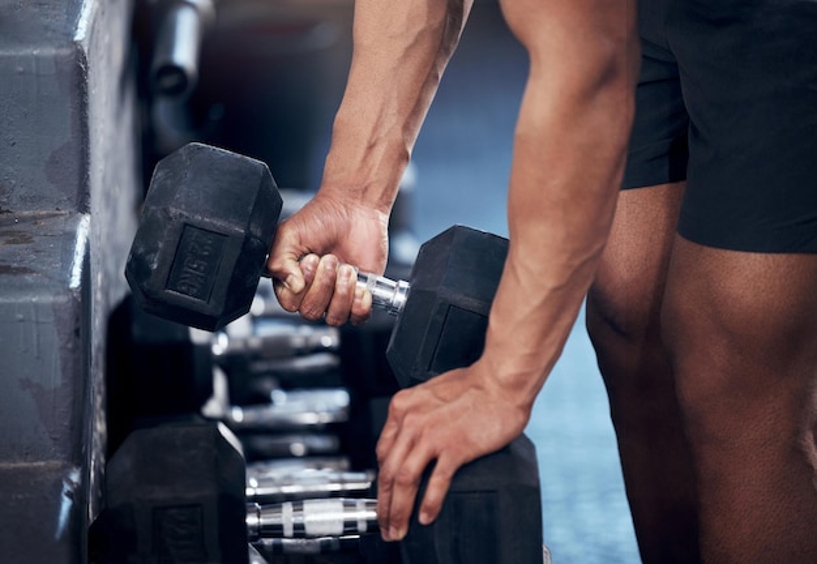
* **distance from the dumbbell head at [204, 236] to the point at [52, 238]:** 0.12 metres
* **depth reading for the chrome handle of racked dumbbell at [312, 518]:** 1.61 metres
* **the dumbbell head at [204, 236] distance from viewpoint:** 1.62 metres
* **distance from the point at [554, 120] to the chrome handle of racked dumbbell at [312, 518]:** 0.40 metres
